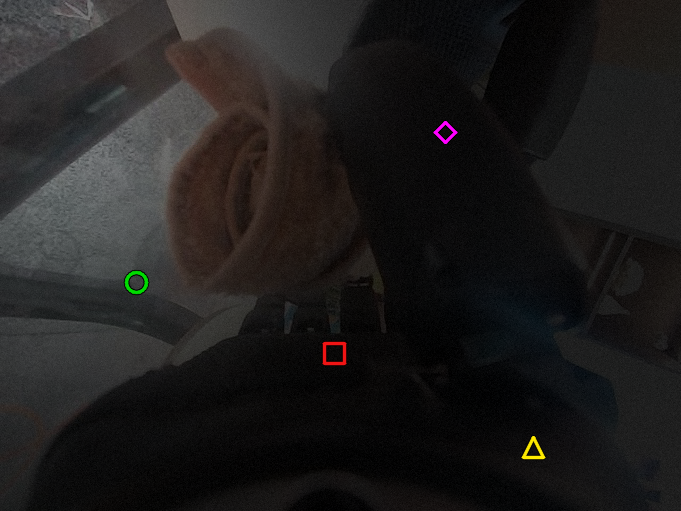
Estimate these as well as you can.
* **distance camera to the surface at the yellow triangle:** 4 centimeters
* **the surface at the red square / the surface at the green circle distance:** 74 centimeters
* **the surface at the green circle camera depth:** 67 centimeters
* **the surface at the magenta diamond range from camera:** 7 centimeters
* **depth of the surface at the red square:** 6 centimeters
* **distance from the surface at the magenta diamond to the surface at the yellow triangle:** 6 centimeters
